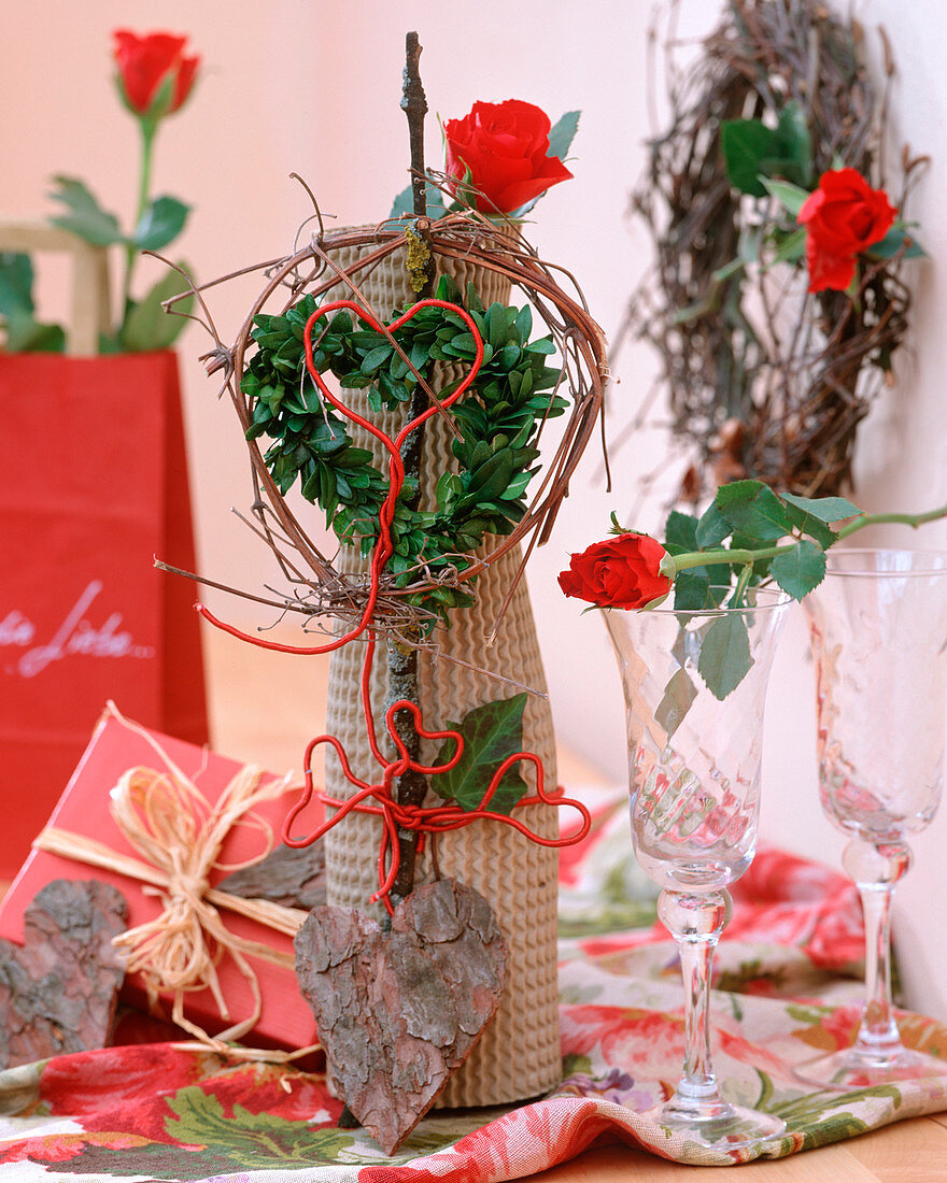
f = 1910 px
[request] What's the boxwood heart wreath at [390, 387]'s width in centimetres? Roughly is fine.
[reply] 11
[request] What's the pine bark piece at [400, 1000]'s width in centimetres? Roughly is fine.
[reply] 7
[request] What's the hanging twig wreath at [389, 375]'s width in centimetres? Roughly is fine.
[reply] 15
[request] Next: overall length of the raffia bow at [186, 885]. (Unit: centimetres) Roughly is fine.
[reply] 16
[request] how long the crystal wine glass at [700, 807] in real life
(Unit: centimetres) Roughly is fine.
[reply] 19
